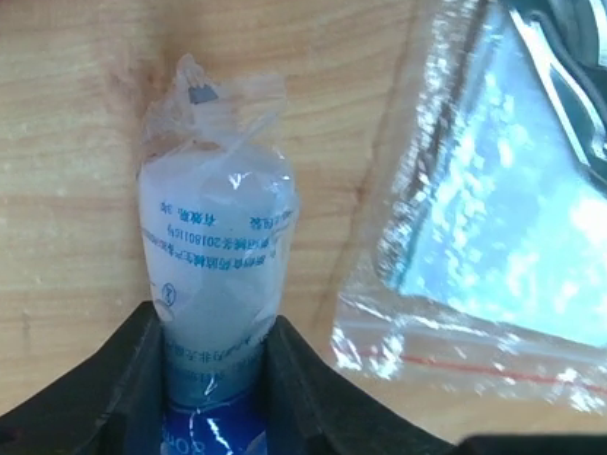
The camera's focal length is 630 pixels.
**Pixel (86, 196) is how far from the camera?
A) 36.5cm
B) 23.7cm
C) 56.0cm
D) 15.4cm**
D)

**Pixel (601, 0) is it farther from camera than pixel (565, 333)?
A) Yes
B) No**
B)

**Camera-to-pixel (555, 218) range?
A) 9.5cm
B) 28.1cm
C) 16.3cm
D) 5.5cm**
C)

